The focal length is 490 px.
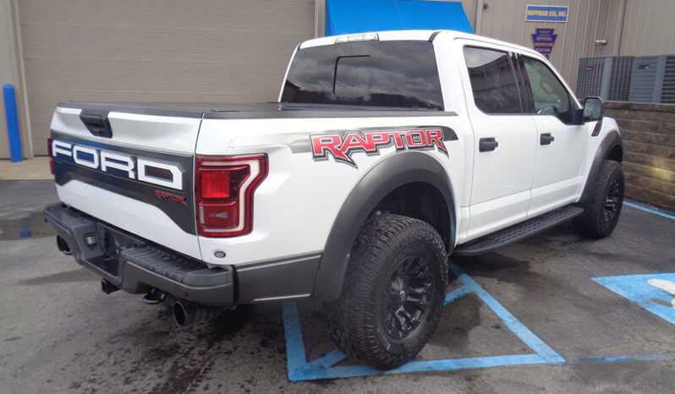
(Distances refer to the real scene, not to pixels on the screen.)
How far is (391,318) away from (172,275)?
3.98ft

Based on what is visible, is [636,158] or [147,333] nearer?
[147,333]

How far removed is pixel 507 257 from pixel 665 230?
2.41 m

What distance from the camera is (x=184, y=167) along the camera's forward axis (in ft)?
6.75

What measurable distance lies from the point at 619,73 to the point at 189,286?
31.2 ft

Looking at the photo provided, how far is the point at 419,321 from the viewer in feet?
9.34

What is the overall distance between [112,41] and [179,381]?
9.26m

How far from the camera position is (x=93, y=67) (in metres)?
10.0

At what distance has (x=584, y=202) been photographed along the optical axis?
4.83 metres

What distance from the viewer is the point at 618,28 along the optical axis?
40.9ft

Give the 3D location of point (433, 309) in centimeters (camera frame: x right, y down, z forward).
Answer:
(56, 66, 288)

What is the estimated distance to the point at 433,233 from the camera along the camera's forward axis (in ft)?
9.16

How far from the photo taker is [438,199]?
3.07 meters

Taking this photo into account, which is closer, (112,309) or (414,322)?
(414,322)

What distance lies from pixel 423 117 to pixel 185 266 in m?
1.55

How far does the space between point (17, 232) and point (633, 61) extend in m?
9.82

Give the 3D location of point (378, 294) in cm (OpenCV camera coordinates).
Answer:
(21, 50, 249)

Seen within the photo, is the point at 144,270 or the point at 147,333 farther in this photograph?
the point at 147,333

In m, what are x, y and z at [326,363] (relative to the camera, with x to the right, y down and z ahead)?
(-0.06, 0.96, 2.81)

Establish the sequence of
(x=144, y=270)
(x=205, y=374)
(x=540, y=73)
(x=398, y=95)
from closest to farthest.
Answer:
(x=144, y=270) < (x=205, y=374) < (x=398, y=95) < (x=540, y=73)

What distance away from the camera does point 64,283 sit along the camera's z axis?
155 inches

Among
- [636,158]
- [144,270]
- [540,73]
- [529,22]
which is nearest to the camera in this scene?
[144,270]

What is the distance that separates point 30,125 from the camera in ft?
32.8
